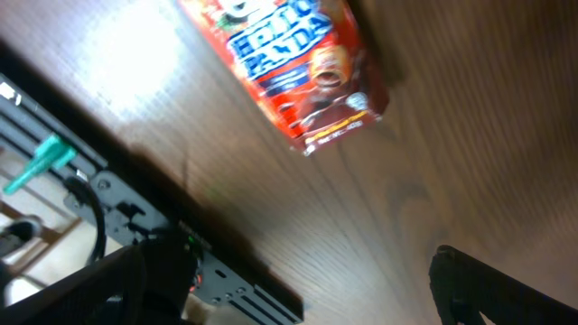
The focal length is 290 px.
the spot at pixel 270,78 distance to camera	0.174 metres
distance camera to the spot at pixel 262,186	0.275 metres
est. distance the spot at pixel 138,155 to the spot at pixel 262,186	0.113 metres
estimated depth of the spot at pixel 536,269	0.332 metres
